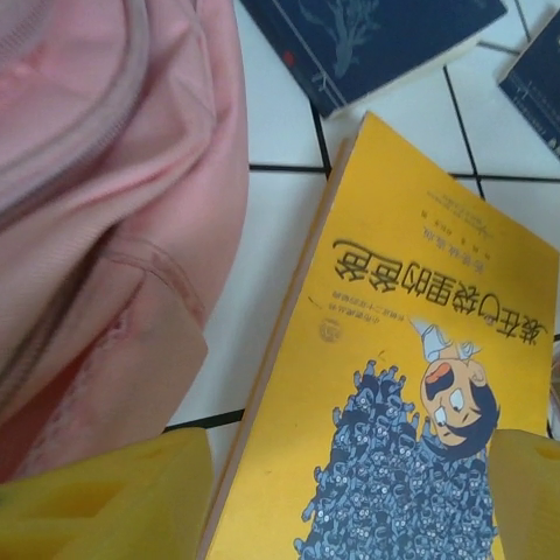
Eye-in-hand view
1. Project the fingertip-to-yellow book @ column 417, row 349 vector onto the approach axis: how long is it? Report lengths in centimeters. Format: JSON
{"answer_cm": 9.6}
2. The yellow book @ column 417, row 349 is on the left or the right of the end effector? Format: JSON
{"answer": "right"}
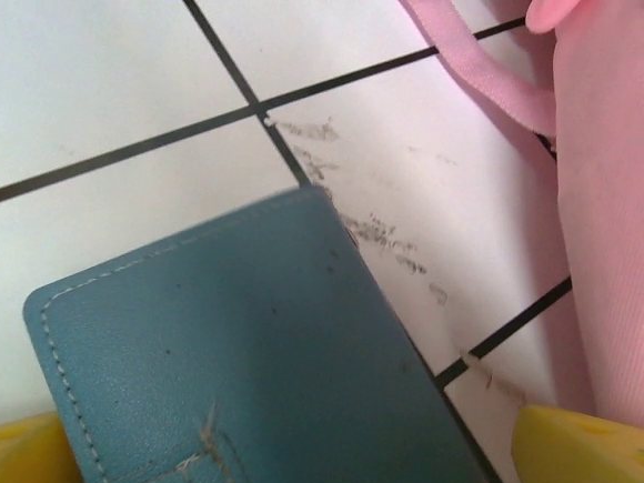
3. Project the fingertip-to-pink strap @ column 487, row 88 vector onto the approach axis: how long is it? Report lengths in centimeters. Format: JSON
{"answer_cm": 10.7}
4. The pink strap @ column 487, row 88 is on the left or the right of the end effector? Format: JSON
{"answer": "right"}
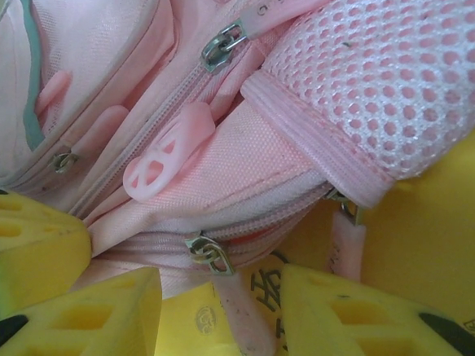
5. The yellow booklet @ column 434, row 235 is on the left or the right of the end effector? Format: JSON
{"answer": "right"}
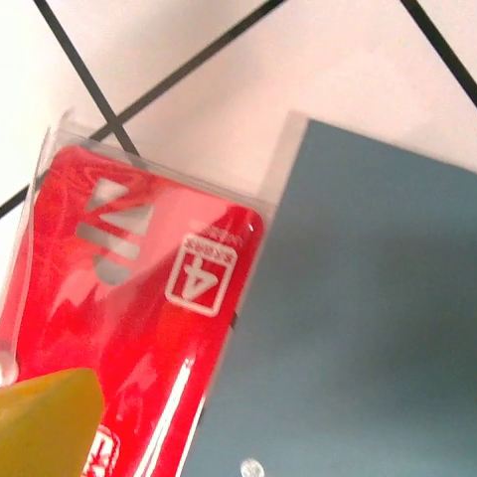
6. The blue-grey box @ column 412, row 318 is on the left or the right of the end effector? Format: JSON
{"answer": "right"}
